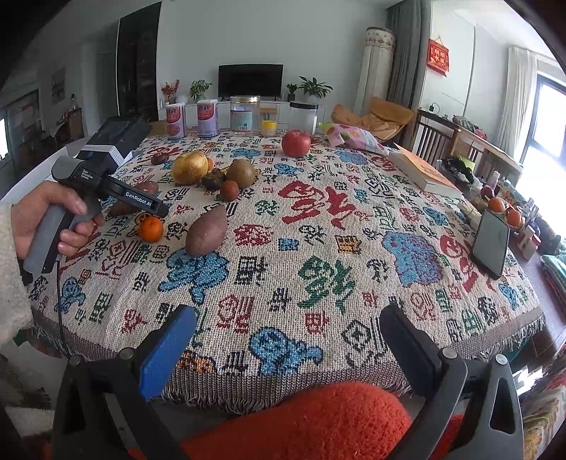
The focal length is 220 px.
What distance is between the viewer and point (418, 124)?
180.9 centimetres

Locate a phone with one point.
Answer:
(491, 244)

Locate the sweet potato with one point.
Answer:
(125, 209)

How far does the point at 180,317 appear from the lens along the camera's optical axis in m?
0.089

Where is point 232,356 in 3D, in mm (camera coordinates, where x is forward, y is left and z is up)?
(153, 43, -89)

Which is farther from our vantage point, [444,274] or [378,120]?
[378,120]

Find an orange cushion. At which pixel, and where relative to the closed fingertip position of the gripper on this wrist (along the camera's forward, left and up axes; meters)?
(303,424), offset (-0.034, -0.009, -0.069)

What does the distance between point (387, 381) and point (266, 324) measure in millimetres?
116

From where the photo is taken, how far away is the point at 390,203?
1.172 feet

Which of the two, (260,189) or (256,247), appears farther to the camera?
(260,189)

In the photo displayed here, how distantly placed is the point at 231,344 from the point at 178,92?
3458mm

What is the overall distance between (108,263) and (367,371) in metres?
0.303

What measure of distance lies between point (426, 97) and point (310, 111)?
88.58 inches

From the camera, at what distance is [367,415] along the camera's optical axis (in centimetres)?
9.6

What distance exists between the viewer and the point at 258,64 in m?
2.137

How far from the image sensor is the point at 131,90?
2037mm

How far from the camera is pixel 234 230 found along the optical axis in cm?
26.6

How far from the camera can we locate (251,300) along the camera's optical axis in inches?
7.70

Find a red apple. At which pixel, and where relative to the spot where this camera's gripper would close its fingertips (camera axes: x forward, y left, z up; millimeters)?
(295, 143), offset (316, -20, 258)

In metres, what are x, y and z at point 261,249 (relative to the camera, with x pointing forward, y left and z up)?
(0.245, 0.028, -0.007)

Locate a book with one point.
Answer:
(424, 170)

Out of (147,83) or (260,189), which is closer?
(260,189)
